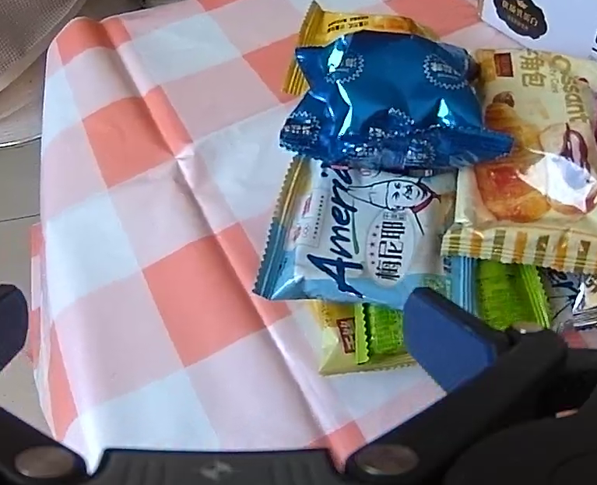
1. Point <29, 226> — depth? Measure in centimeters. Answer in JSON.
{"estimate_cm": 67.0}
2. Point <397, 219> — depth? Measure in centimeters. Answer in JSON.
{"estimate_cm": 23.8}
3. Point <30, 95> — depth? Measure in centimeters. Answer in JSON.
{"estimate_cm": 68.9}
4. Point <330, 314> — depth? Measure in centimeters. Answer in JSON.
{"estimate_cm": 24.4}
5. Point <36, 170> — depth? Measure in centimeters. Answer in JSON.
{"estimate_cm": 71.4}
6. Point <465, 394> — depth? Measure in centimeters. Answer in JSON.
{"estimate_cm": 8.0}
